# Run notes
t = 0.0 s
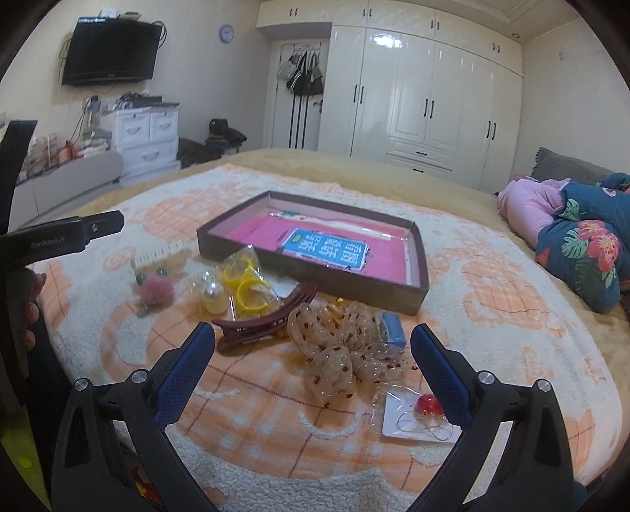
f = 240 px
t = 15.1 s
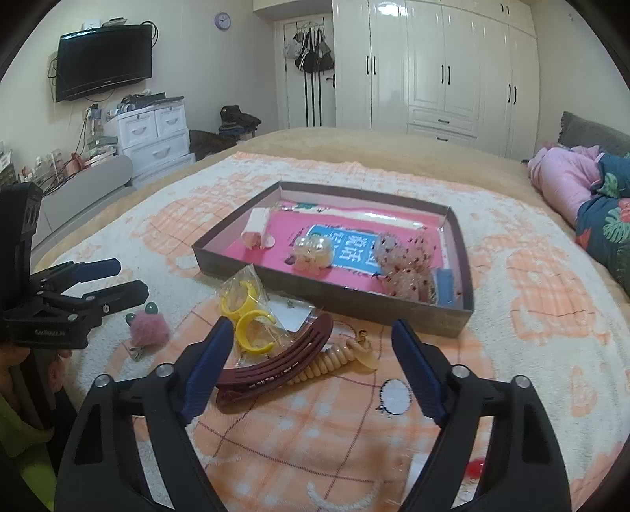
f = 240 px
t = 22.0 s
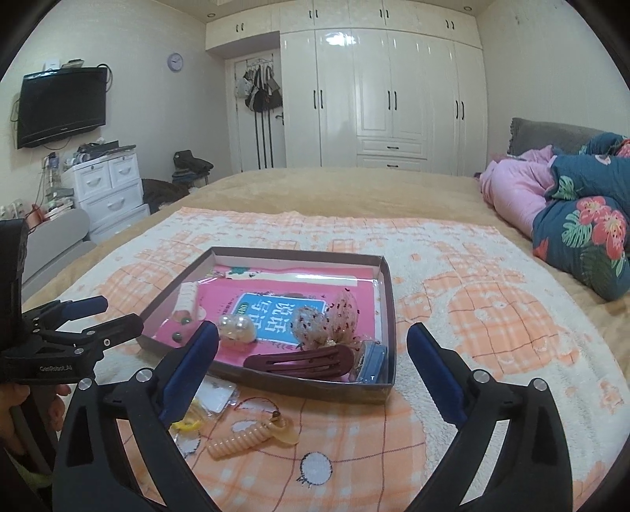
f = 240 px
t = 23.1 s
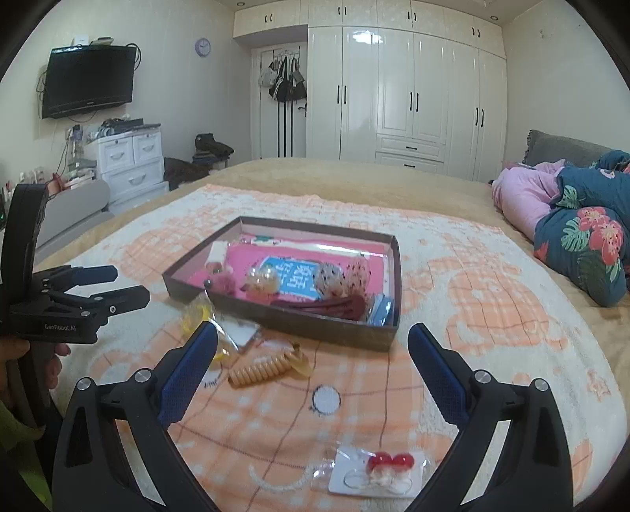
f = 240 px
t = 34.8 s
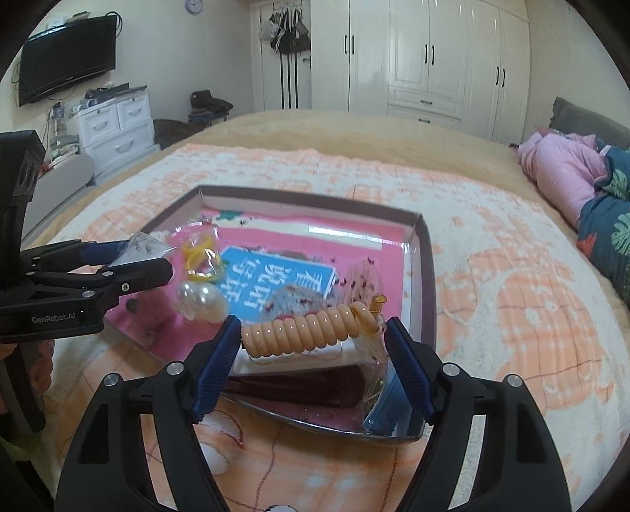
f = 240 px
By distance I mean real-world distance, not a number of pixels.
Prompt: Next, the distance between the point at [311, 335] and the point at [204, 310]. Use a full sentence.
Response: Measured in 3D, the distance from the point at [311, 335] to the point at [204, 310] is 9.5 centimetres.

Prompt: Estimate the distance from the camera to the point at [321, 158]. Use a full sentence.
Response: Along the camera's viewing axis, the point at [321, 158] is 46.7 centimetres out.

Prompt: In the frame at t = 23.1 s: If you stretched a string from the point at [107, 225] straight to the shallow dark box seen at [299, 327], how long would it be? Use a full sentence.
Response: distance from the point at [107, 225] to the shallow dark box seen at [299, 327] is roughly 68.6 centimetres

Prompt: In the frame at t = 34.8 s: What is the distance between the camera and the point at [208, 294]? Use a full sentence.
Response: Relative to the camera, the point at [208, 294] sits at a depth of 16.6 centimetres.

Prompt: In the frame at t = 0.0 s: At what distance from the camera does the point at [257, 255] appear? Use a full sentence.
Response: The camera is separated from the point at [257, 255] by 28.0 centimetres.

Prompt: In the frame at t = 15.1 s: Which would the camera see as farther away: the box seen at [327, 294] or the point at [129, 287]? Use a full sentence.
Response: Measured from the camera, the farther of the box seen at [327, 294] and the point at [129, 287] is the box seen at [327, 294].

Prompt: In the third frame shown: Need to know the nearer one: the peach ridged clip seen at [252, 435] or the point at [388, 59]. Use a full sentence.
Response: Between the peach ridged clip seen at [252, 435] and the point at [388, 59], the one closer to the camera is the peach ridged clip seen at [252, 435].

